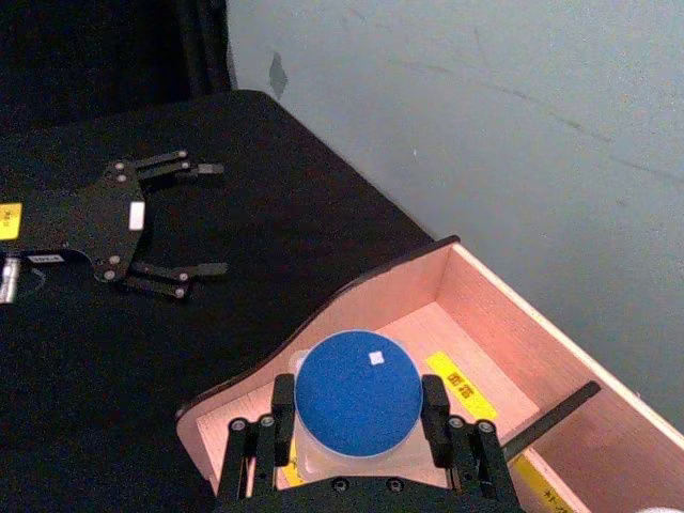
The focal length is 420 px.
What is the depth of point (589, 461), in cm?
22.1
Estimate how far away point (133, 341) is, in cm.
36.0
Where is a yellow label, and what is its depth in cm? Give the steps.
Location: (460, 385)
Edge pixels: (431, 354), (490, 419)
Span in the image = √((490 - 431)² + (419 - 354)²) = 88 px
Real span ≈ 4.9 cm
Depth = focal length · real span / span in the image = 420 · 4.9 / 88 = 23.4 cm
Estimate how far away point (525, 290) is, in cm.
38.6
